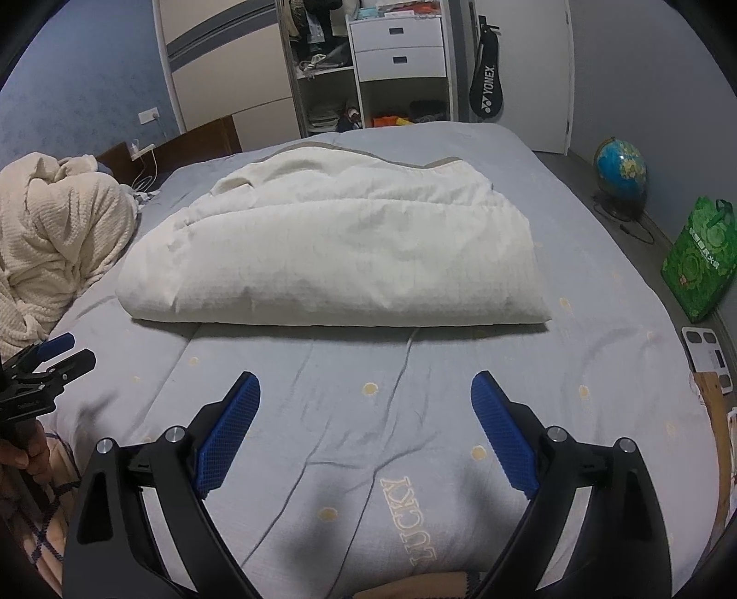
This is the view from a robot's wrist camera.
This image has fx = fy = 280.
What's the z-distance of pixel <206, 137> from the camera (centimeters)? about 102.7 cm
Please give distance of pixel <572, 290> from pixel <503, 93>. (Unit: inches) about 74.9 in
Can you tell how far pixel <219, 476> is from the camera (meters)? about 0.064 m
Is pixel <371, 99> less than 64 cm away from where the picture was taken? no
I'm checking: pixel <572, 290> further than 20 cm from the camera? yes
